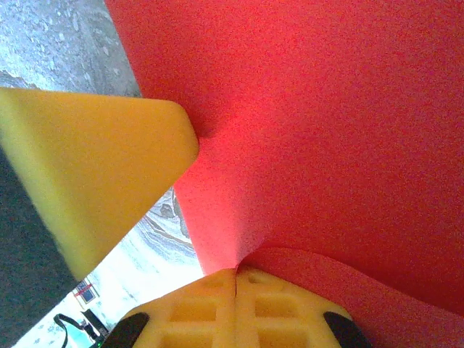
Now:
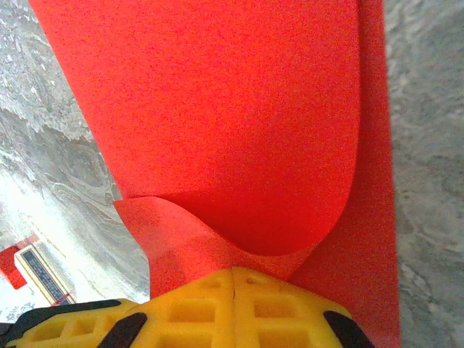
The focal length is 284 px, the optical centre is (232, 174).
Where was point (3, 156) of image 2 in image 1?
hidden
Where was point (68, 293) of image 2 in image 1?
[92, 284]
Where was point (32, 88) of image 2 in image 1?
[86, 74]
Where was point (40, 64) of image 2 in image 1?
[103, 47]
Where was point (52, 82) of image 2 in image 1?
[115, 70]
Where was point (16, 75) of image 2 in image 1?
[66, 58]
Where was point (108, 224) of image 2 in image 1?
[159, 236]
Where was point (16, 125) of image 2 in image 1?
hidden
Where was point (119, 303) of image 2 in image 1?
hidden
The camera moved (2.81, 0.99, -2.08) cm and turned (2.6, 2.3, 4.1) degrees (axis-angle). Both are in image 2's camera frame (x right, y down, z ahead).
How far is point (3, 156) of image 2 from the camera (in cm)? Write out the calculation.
Match in image 1: hidden, so can't triangulate
Estimated depth ≈ 21.6 cm
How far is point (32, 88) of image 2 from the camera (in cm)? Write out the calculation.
Match in image 1: (86, 74)
Lens distortion: small
Without the rotation = (86, 74) rotated by (-2.6, -2.3, -4.1) degrees = (67, 97)
Shift in x = 67 − 32 = 35 px
Pixels from centre = 67 − 232 = -165 px
Depth = (focal length × move right − pixels from centre × move ahead) ÷ shift = (284 × 2.81 − (-165) × (-2.08)) ÷ 35 = (798.04 − 343.2) ÷ 35 = 454.84 ÷ 35 = 13.0 cm
